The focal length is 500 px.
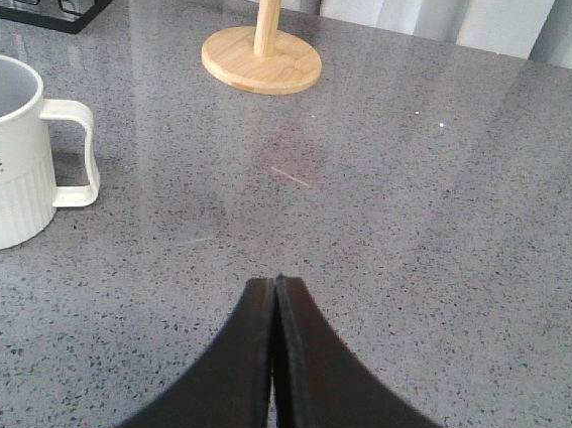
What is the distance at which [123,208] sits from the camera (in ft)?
1.18

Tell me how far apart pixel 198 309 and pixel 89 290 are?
0.222ft

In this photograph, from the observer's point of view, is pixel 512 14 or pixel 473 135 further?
pixel 512 14

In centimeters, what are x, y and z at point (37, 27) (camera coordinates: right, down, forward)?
(-26.1, -19.6, 51.3)

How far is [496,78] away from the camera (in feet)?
2.03

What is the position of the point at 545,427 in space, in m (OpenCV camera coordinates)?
(0.149, 0.123, 0.296)

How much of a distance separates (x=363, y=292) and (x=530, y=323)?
116 millimetres

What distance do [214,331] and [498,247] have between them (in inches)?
9.34

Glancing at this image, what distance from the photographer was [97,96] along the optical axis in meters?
0.45

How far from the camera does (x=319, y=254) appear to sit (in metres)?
0.36

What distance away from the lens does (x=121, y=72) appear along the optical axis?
0.49 meters

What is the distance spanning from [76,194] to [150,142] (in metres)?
0.10

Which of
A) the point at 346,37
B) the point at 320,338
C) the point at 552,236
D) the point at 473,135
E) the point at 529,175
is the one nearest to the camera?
the point at 320,338

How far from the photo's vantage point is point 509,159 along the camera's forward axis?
0.49m

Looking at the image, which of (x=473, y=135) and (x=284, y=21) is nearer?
(x=473, y=135)

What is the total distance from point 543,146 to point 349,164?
22.5 cm

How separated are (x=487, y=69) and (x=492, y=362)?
1.414ft

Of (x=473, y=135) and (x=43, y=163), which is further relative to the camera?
(x=473, y=135)

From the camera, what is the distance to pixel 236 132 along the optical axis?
45.0 centimetres

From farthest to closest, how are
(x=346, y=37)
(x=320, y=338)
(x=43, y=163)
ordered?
1. (x=346, y=37)
2. (x=43, y=163)
3. (x=320, y=338)

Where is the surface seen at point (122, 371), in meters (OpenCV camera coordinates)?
(-0.089, 0.085, 0.273)

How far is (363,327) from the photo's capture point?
322 millimetres

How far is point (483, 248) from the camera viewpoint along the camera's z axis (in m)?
0.40
